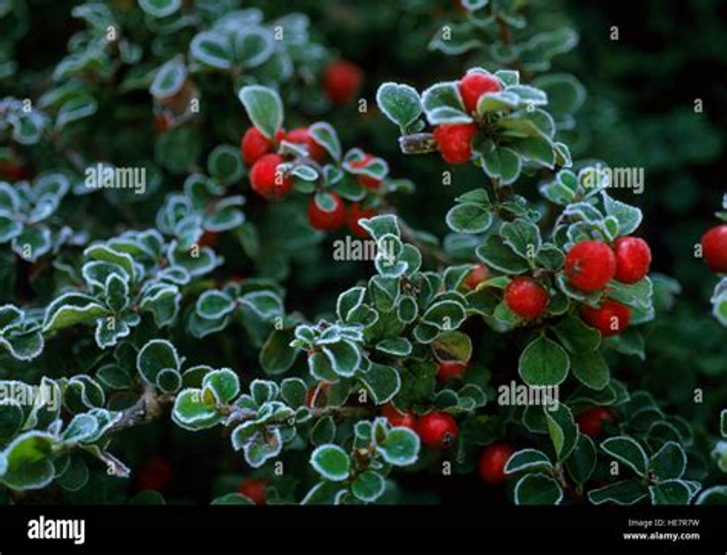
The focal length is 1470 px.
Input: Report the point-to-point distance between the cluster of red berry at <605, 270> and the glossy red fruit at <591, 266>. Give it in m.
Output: About 0.002 m.
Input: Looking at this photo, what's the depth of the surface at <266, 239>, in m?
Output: About 0.304 m.
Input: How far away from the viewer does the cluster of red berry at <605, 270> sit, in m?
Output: About 0.235 m.
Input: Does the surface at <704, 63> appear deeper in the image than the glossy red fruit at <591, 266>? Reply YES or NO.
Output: YES.
